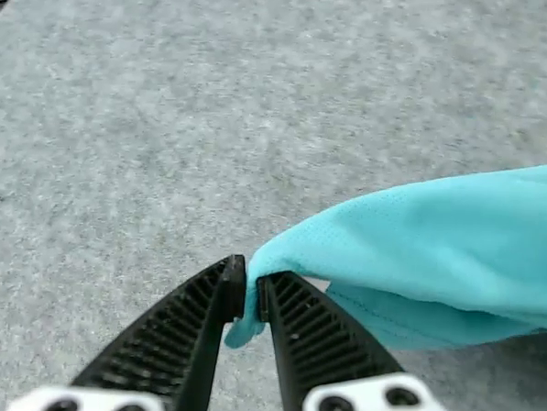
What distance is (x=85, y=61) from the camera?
0.937ft

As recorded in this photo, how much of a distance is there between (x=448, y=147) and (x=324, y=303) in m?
0.128

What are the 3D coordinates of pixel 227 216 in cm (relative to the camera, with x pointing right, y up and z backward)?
(-2.6, -0.6, -23.1)

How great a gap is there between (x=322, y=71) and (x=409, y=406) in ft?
0.622

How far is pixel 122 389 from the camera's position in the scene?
7.9cm

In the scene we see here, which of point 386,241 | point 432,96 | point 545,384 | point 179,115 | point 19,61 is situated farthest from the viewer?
point 19,61

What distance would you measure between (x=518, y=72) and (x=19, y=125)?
31.3 centimetres

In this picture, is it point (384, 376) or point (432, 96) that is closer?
point (384, 376)

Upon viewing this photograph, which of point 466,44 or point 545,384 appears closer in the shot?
point 545,384

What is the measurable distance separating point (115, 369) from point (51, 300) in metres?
0.205

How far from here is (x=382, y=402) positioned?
7.4cm

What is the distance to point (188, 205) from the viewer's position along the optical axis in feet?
0.790

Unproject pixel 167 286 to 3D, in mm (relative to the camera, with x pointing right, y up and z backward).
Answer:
(-60, -46, -235)

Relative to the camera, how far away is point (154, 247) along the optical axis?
0.242m

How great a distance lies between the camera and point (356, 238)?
0.141 meters

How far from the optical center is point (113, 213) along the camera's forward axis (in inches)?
10.07

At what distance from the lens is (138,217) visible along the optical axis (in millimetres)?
249

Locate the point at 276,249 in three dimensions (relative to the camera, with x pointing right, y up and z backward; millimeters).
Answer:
(1, -14, -134)

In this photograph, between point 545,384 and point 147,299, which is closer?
point 545,384

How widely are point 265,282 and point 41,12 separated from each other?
303mm

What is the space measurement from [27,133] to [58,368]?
160 millimetres

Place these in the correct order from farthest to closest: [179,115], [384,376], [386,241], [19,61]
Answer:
[19,61] > [179,115] > [386,241] > [384,376]

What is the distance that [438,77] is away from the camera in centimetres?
21.0
